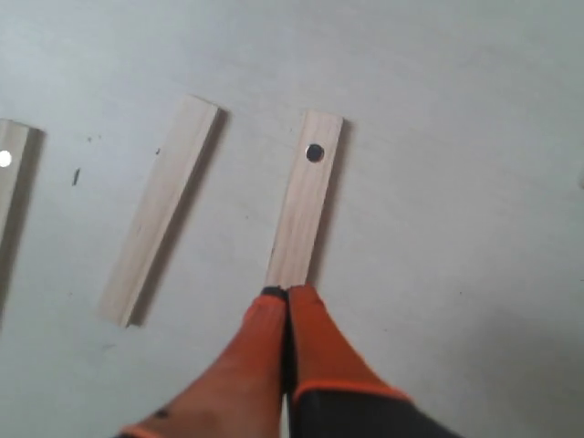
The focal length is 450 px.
Laterally, the plain stick located at (x=159, y=210) lies away from the gripper tips by 6 cm to the left.
The gripper's remaining advance to be level with the plain stick located at (x=159, y=210) is 8 cm.
